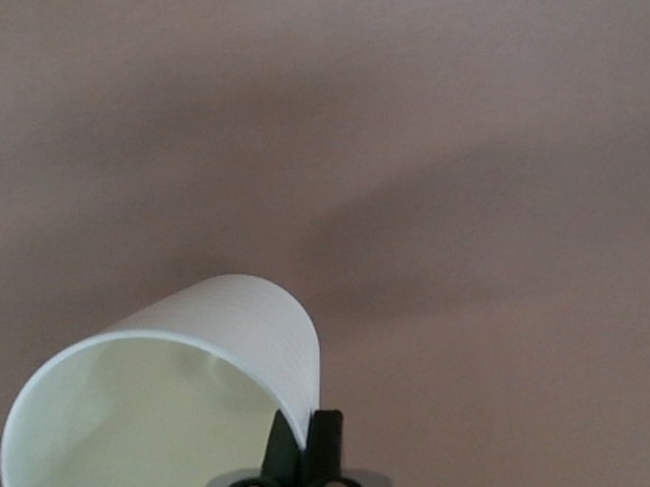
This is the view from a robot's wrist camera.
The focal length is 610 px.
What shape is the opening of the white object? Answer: Round
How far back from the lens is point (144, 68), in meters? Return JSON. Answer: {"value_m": 0.251}
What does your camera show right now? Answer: A white cup lies tilted with its open end toward the camera, its rim between the black tips of the gripper, against a plain brownish surface with soft shadows.
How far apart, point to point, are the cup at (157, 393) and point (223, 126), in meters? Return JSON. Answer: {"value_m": 0.112}
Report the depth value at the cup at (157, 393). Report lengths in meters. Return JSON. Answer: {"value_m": 0.212}
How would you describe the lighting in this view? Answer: The lighting is rather dim, with soft, blurry shadows on the background.
